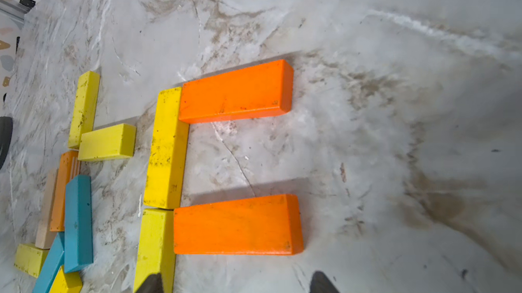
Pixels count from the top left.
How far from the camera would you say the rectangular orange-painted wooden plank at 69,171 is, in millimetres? 310 mm
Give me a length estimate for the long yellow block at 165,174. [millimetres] 88 mm
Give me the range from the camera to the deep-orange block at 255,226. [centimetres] 14.4 cm
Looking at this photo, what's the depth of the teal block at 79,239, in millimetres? 262 mm
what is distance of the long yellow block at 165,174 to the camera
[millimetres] 199 mm
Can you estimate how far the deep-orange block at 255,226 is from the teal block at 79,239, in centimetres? 21.0 cm
